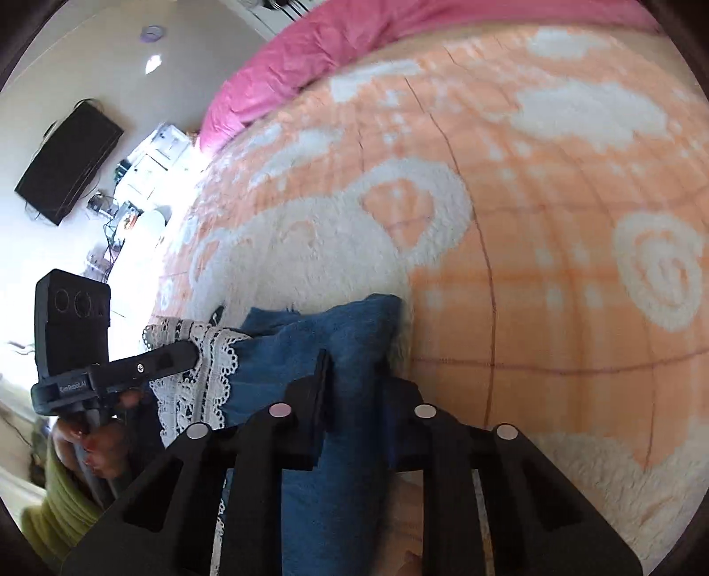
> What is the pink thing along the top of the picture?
It is a piece of shiny pink fabric, bunched up along the edge of the orange cloth.
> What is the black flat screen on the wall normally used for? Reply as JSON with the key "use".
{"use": "watching videos or TV programmes"}
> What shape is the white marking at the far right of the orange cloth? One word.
Spiral
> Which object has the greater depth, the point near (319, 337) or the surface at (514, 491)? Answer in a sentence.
Of the two, the point near (319, 337) and the surface at (514, 491), the farther is the point near (319, 337).
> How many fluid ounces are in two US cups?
Two US cups hold 16 US fluid ounces.
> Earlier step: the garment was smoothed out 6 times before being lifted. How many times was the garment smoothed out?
The garment was smoothed out 6 times.
